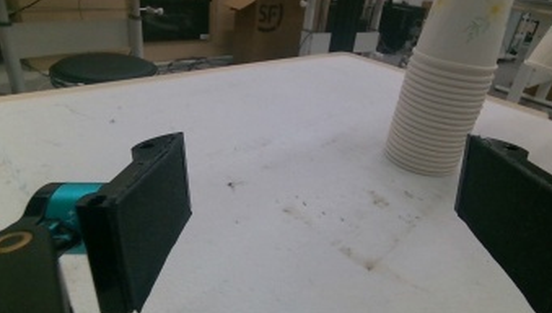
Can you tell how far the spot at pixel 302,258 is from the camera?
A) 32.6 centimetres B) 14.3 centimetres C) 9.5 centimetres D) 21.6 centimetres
D
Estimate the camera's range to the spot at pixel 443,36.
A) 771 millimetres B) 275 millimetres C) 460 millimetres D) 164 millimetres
B
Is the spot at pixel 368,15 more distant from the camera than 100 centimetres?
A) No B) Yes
B
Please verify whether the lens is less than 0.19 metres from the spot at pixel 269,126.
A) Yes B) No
B
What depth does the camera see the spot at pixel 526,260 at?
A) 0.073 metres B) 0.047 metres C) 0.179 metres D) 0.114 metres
A
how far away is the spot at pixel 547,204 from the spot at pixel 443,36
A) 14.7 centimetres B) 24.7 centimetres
B
